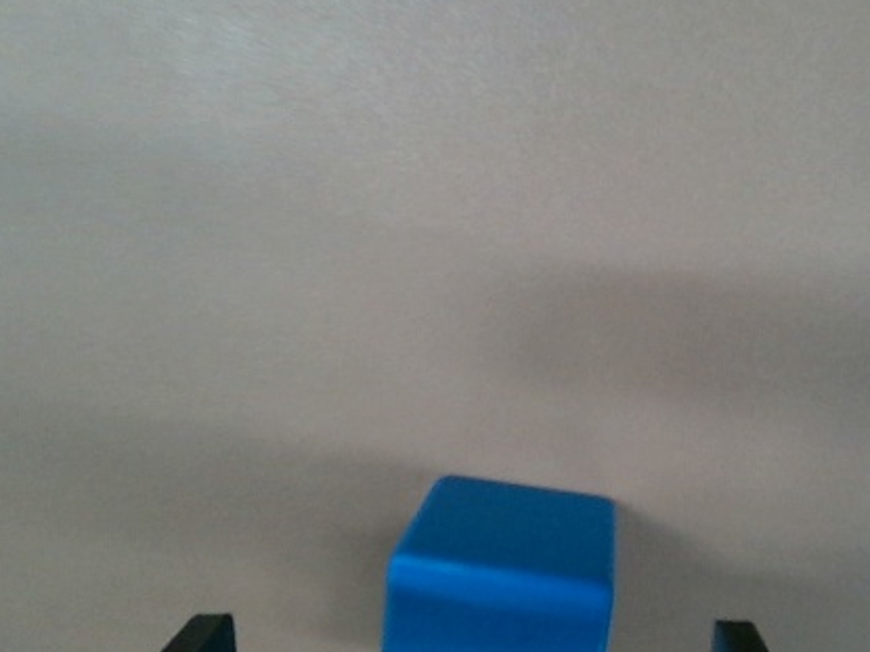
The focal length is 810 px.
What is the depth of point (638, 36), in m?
0.185
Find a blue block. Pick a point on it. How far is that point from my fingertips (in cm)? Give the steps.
Where the fingertips would meet: at (482, 640), depth ≈ 16.4 cm
Blue block: at (499, 581), depth ≈ 16.6 cm
Forward = object depth - fingertip depth = 16.6 - 16.4 = 0.2 cm
Right of the fingertips ≈ 0.4 cm
Down from the fingertips ≈ -1.1 cm
Distance = √(forward² + right² + down²) = √(0.2² + 0.4² + (-1.1)²) = 1.2 cm
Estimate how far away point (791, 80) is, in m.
0.183
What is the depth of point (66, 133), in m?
0.203
